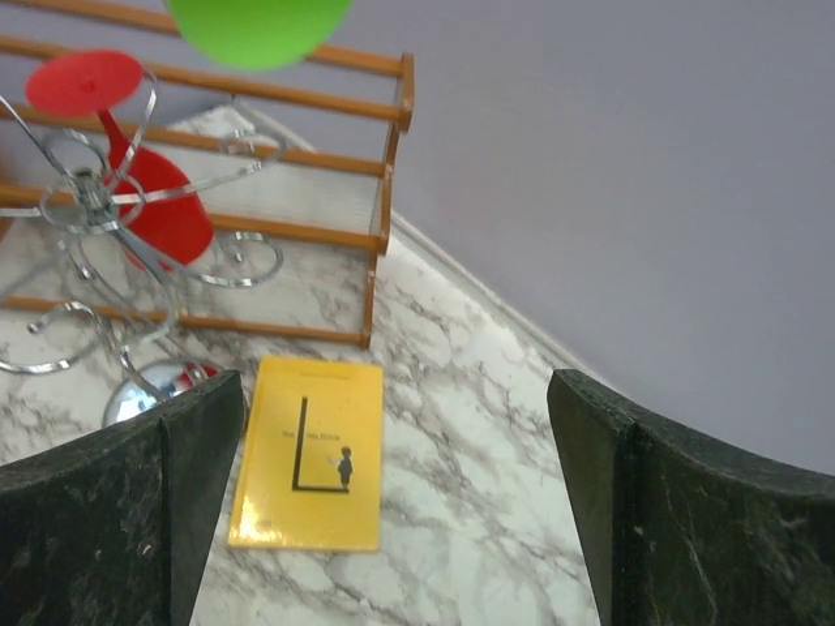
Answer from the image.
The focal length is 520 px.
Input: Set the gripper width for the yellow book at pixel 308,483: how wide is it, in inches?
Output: Somewhere near 5.8 inches.
